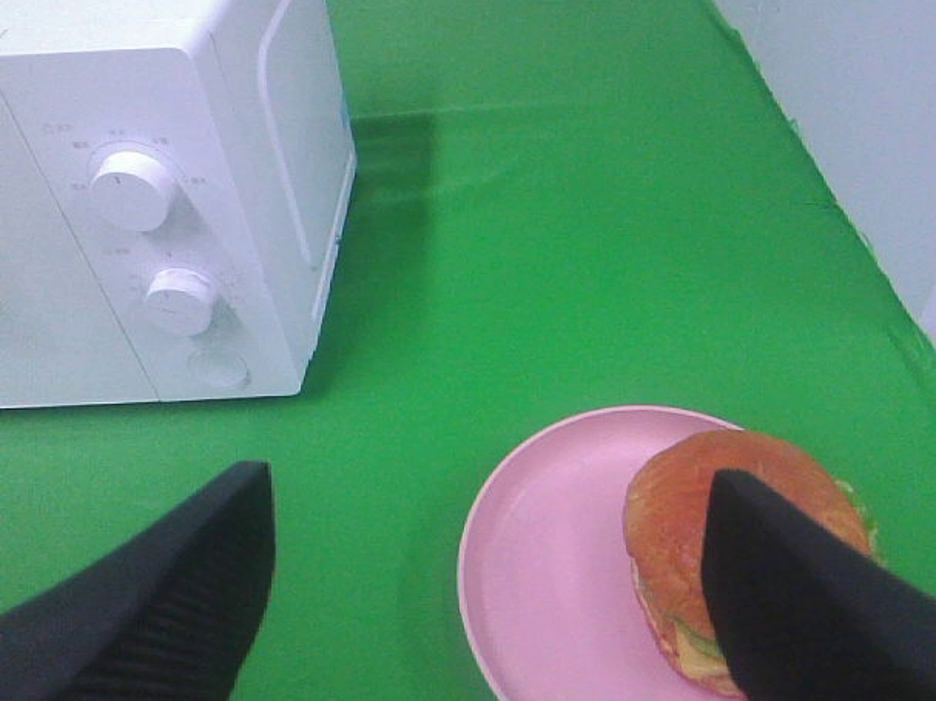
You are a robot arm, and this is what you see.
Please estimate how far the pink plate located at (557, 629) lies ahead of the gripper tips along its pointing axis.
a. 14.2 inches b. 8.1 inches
b
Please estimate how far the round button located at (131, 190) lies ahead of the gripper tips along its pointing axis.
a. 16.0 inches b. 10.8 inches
b
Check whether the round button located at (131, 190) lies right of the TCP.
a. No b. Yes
a
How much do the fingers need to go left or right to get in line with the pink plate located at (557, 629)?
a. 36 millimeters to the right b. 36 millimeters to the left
a
